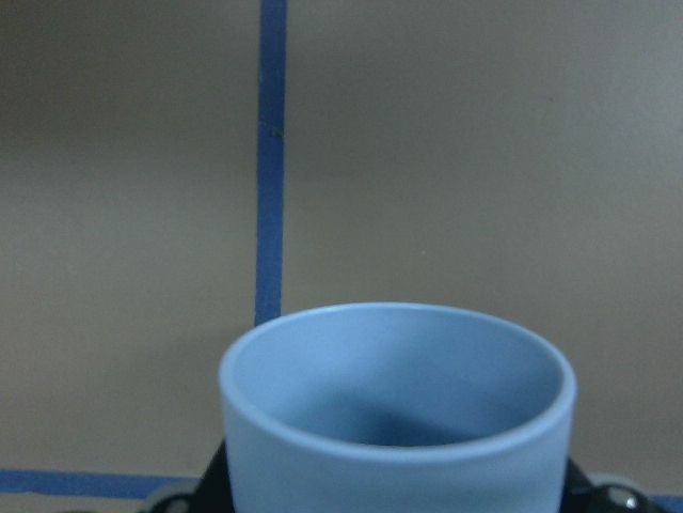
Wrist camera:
the surface at (487, 273) → the surface at (506, 237) length - 1.5 centimeters
estimated depth of the surface at (506, 237) - 19.2 centimeters
d(the surface at (642, 79), the surface at (401, 51)) - 9.3 centimeters
the surface at (487, 273) z-depth - 19.2 centimeters
distance camera to the surface at (653, 90) - 18.9 centimeters
estimated depth of the surface at (642, 79) - 18.8 centimeters
